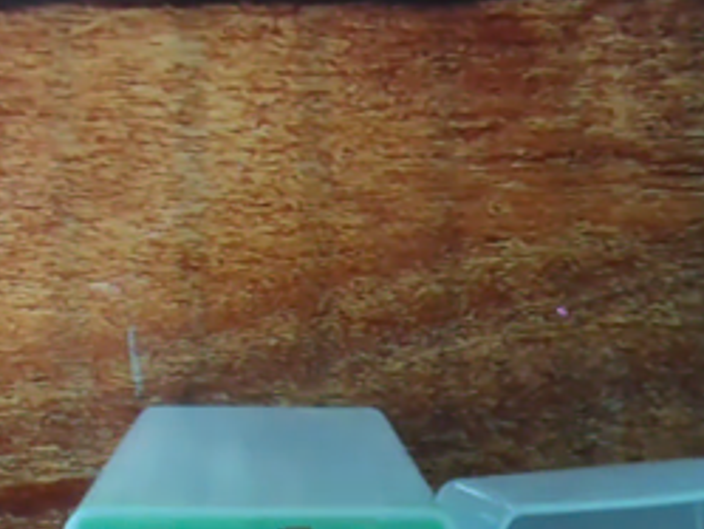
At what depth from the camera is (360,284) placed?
408 mm

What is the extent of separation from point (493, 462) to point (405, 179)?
95 mm

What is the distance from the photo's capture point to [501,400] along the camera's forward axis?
1.362 ft

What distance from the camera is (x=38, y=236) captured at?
1.312 feet

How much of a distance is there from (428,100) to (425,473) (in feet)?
0.391

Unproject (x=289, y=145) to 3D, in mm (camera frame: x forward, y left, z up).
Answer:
(402, 20, 38)

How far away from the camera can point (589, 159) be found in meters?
0.409

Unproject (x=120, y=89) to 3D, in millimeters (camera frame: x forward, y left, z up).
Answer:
(397, 73, 55)

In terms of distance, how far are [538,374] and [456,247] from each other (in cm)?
4.8

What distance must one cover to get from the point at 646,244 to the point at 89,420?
0.609 ft

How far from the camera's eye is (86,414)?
0.407 m

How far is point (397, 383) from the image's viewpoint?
1.353 ft

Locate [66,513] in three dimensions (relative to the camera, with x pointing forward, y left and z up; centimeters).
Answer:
(40.9, 9.2, -8.0)

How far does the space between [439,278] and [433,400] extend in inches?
1.54

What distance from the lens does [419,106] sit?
404mm

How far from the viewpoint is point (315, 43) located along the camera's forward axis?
399mm

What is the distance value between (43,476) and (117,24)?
0.147m

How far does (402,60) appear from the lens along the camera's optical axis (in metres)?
0.402
